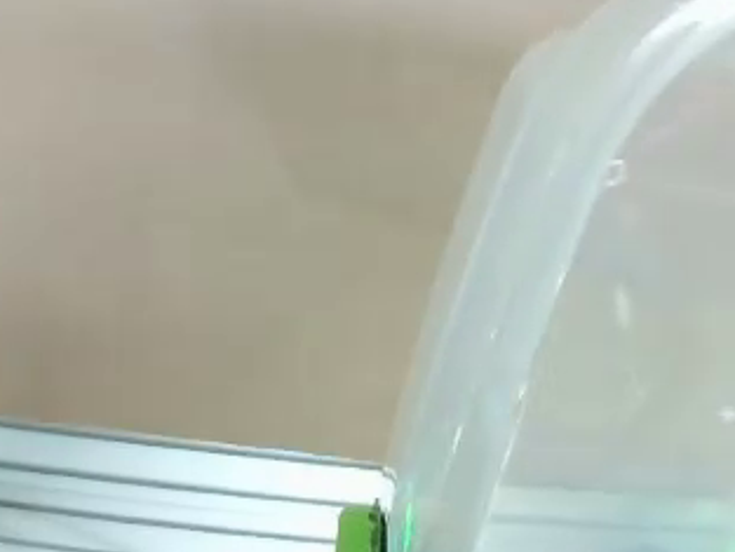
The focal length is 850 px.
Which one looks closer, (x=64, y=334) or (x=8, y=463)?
(x=64, y=334)

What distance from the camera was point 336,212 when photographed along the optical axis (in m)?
0.33

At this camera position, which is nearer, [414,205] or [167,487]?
[414,205]

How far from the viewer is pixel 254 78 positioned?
31.2 cm

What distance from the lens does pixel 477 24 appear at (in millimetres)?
314

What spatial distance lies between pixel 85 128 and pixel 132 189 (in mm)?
30

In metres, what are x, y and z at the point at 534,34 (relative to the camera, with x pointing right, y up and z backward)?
(0.065, 0.094, -0.318)

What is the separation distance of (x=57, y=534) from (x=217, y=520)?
111mm

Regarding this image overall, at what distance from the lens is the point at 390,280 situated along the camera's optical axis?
344mm

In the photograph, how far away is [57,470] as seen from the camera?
515 mm

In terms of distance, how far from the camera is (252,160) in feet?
1.06

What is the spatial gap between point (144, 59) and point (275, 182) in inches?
2.72

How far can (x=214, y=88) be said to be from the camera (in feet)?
1.02

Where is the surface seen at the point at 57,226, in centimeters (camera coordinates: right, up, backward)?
(-12.2, 2.1, -32.1)

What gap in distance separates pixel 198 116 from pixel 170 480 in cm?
29.4

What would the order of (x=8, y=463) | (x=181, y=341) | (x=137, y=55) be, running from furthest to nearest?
(x=8, y=463) > (x=181, y=341) > (x=137, y=55)

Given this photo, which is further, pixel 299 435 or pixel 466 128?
pixel 299 435

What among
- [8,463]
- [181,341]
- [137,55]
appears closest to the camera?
[137,55]

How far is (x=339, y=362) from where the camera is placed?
0.35m

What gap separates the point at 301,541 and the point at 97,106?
349 millimetres

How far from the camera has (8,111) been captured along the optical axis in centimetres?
30.4

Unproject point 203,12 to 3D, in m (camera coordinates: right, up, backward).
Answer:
(-0.060, 0.098, -0.302)

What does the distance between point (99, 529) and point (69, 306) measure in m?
0.26
